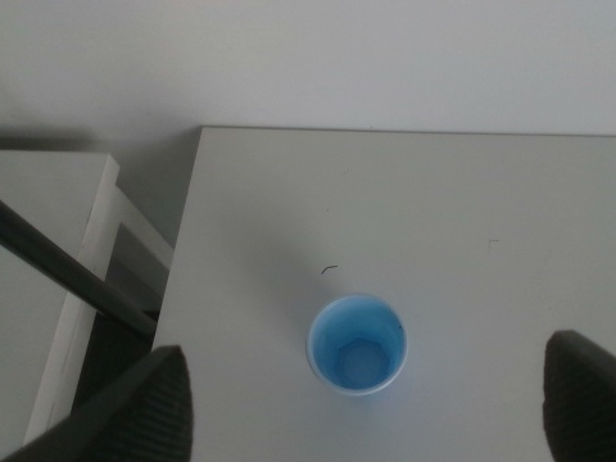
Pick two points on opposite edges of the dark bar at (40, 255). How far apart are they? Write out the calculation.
True size ≈ 1.8 cm
Endpoints: (32, 266), (52, 241)
Size in pixels = √((52 − 32)² + (266 − 241)²) = 32 px
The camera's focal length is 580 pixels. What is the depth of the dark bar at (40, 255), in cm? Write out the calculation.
Depth = focal length × true size / size in pixels = 580 × 1.8 / 32 = 32.6 cm
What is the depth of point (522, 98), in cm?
52.7
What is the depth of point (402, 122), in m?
0.570
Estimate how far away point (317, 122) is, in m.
0.580
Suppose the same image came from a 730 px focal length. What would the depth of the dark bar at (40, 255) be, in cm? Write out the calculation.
Depth = focal length × true size / size in pixels = 730 × 1.8 / 32 = 41.1 cm
